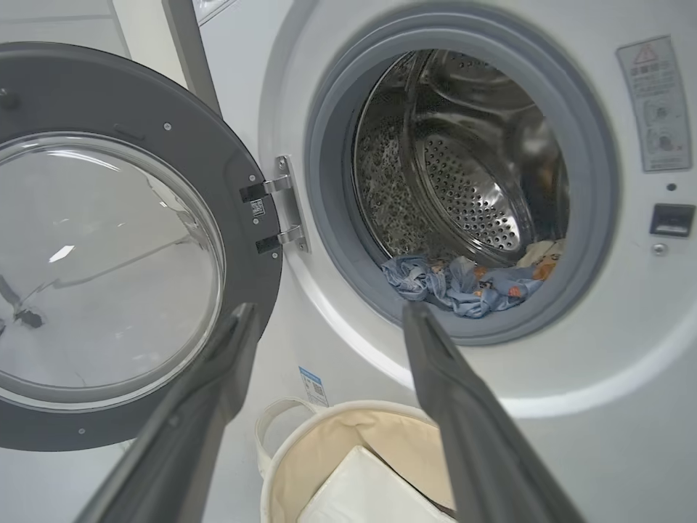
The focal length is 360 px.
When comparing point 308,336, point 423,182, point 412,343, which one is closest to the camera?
point 412,343

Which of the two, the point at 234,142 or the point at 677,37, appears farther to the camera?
the point at 234,142

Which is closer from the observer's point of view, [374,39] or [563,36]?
[563,36]

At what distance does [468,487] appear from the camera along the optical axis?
65 mm

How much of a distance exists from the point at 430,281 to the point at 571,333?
7.42 inches

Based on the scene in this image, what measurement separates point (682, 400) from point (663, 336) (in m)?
0.049

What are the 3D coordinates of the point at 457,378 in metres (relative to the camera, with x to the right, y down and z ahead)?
(0.023, 0.025, 0.078)

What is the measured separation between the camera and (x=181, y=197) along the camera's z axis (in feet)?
1.364

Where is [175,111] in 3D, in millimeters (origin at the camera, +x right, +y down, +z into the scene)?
(-193, -167, 387)

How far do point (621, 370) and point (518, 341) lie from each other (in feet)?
0.284

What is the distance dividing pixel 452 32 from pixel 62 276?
0.460 meters

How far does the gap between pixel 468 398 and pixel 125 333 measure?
46.9 centimetres

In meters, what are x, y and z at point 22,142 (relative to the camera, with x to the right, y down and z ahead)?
(-0.324, -0.118, 0.331)

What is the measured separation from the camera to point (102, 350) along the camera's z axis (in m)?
0.420

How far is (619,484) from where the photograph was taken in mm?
334

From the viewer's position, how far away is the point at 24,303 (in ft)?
1.206

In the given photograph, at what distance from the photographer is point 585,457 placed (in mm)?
346

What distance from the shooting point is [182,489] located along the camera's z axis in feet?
0.196

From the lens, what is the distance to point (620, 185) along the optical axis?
0.260m

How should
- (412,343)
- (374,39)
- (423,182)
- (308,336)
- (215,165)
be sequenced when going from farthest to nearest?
(423,182) → (308,336) → (215,165) → (374,39) → (412,343)

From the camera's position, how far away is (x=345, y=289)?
0.525m

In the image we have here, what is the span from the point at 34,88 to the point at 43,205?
0.380 ft
